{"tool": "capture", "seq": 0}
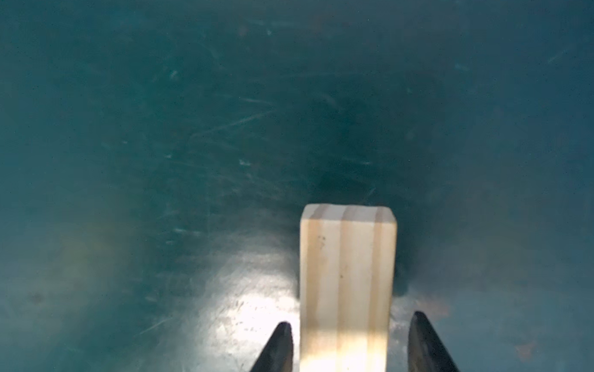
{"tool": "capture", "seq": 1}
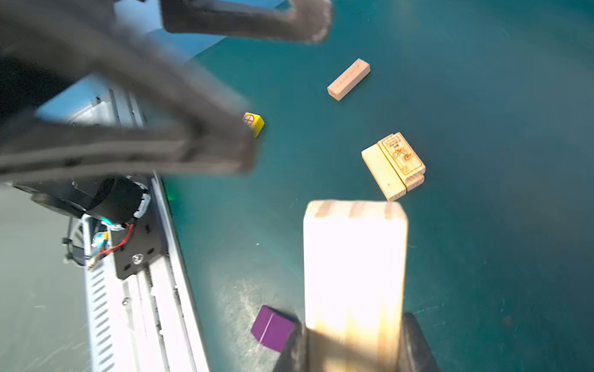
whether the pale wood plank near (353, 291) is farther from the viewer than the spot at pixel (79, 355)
No
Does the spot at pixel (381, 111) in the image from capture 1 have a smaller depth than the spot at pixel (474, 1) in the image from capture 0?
No
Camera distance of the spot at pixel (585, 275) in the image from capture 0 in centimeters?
9.2
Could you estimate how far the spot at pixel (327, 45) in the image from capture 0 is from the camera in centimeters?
8.7
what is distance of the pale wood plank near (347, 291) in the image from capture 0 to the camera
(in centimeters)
8.9
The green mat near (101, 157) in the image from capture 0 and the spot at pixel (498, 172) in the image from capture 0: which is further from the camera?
green mat near (101, 157) in the image from capture 0
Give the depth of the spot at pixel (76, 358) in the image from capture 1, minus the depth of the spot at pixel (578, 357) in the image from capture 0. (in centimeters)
30.8
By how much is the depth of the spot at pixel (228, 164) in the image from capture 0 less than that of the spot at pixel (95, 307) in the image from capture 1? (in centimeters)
33.0
